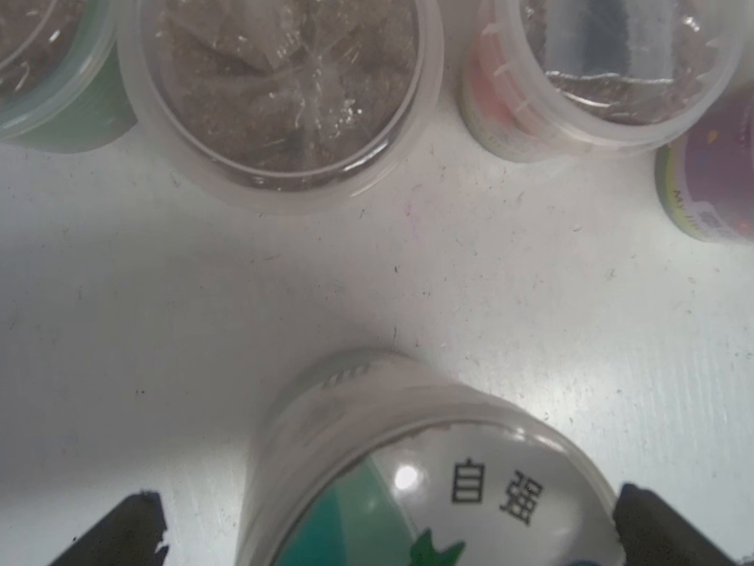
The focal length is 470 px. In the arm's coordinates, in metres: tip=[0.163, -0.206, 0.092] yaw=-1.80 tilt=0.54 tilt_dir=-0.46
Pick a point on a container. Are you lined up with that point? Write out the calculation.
Container: pixel (613, 7)
Where the gripper would land: (335, 392)
Offset right in the image ~ 0.074 m
Offset up in the image ~ 0.114 m
Image right, in the arm's axes = (cos(yaw), sin(yaw)) = (cos(-1.80), sin(-1.80)) = (-0.227, -0.974)
Image up, in the arm's axes = (-sin(yaw), cos(yaw)) = (0.974, -0.227)
Move = offset right * image right + offset up * image up = 0.074 * (-0.227, -0.974) + 0.114 * (0.974, -0.227) = (0.094, -0.098) m
Target = tip + move = (0.163, -0.206) + (0.094, -0.098) = (0.257, -0.304) m
Distance to move = sqrt(0.094**2 + (-0.098)**2) = 0.136 m
Lined up (within 0.02 m)? 0.136 >= 0.02, so no
